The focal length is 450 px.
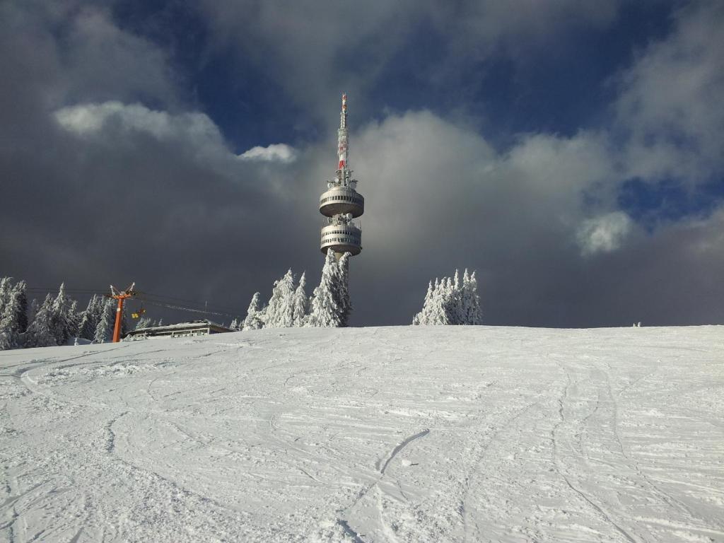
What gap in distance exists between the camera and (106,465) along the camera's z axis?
6918 mm

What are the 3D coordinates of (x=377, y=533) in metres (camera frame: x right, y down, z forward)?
(0.17, 2.85, 4.84)

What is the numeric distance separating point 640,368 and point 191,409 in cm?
1346

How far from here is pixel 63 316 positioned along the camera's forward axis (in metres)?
75.1

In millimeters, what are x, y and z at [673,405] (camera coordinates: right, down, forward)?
(7085, 3048, 10125)

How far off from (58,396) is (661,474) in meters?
13.4

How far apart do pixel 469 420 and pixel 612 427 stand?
2.72m

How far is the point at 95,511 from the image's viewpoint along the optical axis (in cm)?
533

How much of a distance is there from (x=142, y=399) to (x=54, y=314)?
75063 millimetres

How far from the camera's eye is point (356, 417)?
9.61 meters

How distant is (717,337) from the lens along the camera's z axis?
19391 millimetres

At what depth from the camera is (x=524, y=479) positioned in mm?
6348

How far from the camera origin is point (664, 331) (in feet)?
72.2

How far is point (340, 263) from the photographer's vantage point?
65125 millimetres

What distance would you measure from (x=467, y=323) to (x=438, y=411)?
65.5 meters

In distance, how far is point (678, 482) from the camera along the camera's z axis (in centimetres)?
618

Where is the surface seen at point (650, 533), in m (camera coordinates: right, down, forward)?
(3.14, 2.85, 4.84)

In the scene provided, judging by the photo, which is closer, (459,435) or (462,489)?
(462,489)

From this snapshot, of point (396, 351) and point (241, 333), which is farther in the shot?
point (241, 333)

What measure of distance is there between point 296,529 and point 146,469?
314 cm

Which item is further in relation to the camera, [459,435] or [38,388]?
[38,388]

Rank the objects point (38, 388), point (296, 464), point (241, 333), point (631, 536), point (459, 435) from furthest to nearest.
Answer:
point (241, 333) → point (38, 388) → point (459, 435) → point (296, 464) → point (631, 536)

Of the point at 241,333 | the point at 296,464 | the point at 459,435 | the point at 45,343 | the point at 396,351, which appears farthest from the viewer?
the point at 45,343
